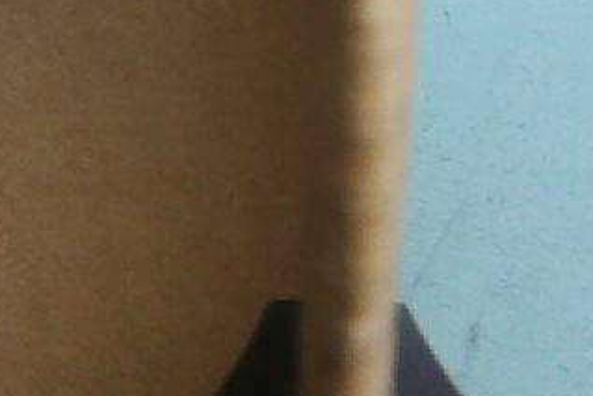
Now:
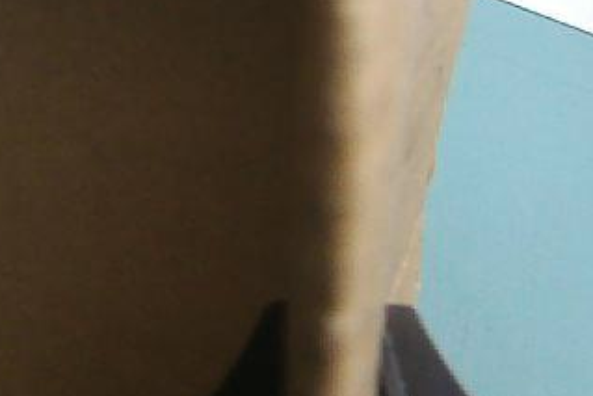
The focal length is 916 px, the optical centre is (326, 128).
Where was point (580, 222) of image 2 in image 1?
out of view
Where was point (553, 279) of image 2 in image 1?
out of view
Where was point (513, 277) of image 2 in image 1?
out of view
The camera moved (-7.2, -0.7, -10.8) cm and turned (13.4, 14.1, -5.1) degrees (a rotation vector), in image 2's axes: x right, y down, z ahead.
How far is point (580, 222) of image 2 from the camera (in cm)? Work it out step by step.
Same point in image 1: out of view, so can't triangulate
Depth by eye ≈ 58.7 cm
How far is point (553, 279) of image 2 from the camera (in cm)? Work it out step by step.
Same point in image 1: out of view, so can't triangulate
Depth by eye ≈ 55.9 cm
